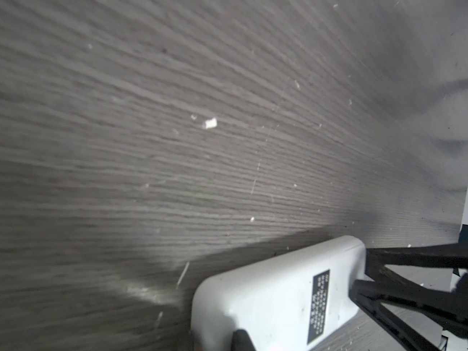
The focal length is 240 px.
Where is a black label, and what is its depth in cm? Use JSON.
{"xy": [321, 281], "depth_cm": 12.9}
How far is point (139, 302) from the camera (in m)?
0.09
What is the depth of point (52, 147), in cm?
6.6
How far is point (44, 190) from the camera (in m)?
0.07
